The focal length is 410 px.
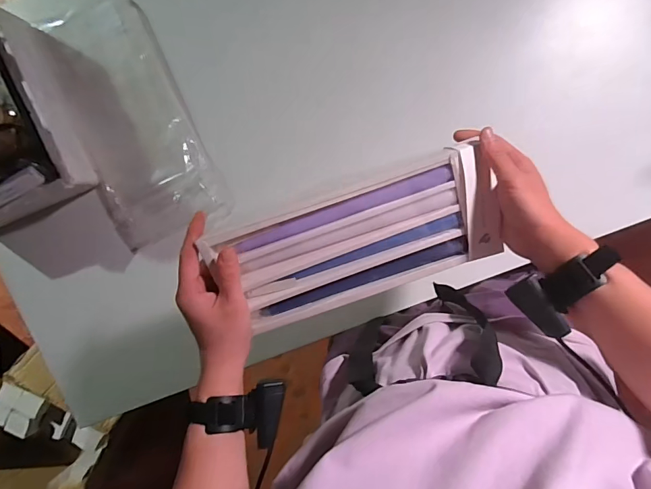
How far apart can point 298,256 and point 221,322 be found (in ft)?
0.36

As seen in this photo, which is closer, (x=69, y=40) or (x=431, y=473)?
(x=431, y=473)

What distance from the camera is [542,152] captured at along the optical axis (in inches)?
29.35

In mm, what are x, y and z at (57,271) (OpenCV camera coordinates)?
(-482, 51, 788)

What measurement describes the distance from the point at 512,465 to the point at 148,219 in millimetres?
638

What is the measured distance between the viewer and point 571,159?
71.4 cm

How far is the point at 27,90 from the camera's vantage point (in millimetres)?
642

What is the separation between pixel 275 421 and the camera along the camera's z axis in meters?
0.46

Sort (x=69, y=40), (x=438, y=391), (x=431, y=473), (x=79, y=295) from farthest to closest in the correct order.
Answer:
(x=79, y=295)
(x=69, y=40)
(x=438, y=391)
(x=431, y=473)

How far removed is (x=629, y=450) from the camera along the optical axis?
33.5 cm

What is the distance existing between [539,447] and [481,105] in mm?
672

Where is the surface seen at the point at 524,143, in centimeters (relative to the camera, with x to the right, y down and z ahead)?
(37.9, -19.0, 76.2)

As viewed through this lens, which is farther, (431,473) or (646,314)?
(646,314)

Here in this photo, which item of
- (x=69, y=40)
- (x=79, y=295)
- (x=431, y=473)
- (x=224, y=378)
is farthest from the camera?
(x=79, y=295)

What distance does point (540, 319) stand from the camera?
0.41 metres

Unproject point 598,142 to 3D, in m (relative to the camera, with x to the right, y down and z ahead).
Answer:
(0.466, -0.174, 0.677)

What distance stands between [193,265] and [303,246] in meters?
0.12

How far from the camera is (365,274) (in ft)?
1.61

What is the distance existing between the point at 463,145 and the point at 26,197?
656 millimetres

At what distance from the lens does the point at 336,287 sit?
0.49 m

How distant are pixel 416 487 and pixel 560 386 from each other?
19.6 centimetres

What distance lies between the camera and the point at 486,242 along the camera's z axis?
471mm
